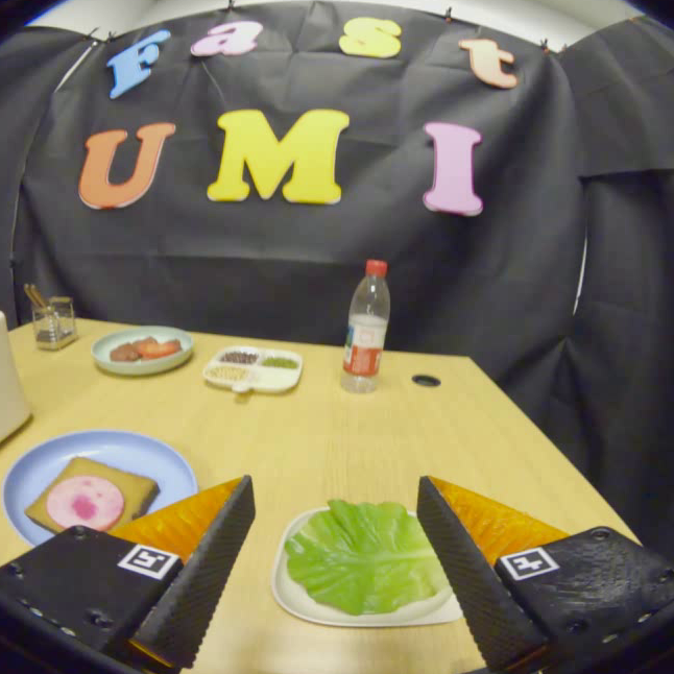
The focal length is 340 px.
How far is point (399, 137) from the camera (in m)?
0.75
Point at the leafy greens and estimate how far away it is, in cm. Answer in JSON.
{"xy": [363, 555], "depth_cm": 20.9}
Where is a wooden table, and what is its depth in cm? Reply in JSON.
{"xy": [341, 441], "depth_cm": 40.4}
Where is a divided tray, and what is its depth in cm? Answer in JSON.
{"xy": [253, 368], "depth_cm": 57.2}
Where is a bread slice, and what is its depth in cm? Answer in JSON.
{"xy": [121, 483], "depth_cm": 21.3}
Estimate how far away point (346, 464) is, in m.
0.36
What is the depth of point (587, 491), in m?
0.28
